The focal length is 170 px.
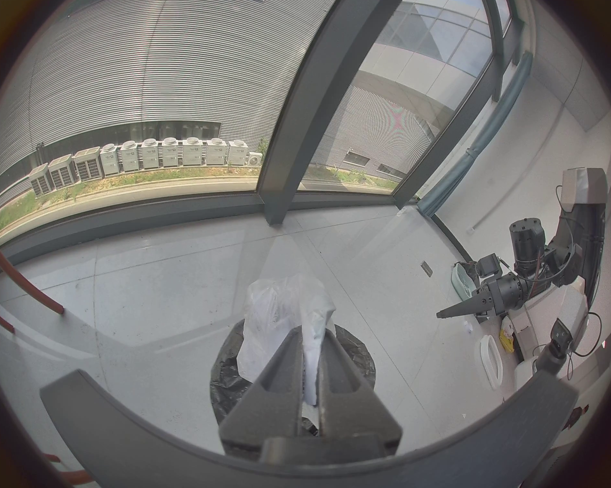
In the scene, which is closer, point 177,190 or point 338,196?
point 177,190

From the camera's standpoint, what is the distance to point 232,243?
0.554m

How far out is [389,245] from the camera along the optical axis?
39.59 inches

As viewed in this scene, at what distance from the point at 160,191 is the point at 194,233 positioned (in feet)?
0.656

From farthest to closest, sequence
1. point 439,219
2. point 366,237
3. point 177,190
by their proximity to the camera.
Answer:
1. point 439,219
2. point 366,237
3. point 177,190

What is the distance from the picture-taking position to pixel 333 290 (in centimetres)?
61.1

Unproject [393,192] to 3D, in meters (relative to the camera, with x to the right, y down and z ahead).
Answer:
(0.885, -0.521, 1.537)

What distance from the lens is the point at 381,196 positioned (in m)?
1.398

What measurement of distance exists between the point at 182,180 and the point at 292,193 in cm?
39.9

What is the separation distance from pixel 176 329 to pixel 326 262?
56.1cm

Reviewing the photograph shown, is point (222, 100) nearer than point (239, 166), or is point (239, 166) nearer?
point (222, 100)

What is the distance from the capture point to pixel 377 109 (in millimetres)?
662

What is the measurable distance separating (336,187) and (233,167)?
25.74 inches

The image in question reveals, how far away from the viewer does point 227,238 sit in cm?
55.8

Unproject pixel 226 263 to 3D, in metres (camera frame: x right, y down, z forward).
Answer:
(-0.249, 0.063, 0.501)

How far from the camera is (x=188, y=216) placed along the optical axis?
509 millimetres

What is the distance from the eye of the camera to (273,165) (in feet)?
1.867

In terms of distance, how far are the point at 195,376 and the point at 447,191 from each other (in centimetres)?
260.6

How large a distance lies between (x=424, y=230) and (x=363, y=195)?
0.909 metres

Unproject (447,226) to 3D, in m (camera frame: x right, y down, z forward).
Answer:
(2.024, -0.252, 1.947)

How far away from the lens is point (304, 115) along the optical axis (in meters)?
0.408

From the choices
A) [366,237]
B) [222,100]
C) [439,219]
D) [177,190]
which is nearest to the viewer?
[222,100]
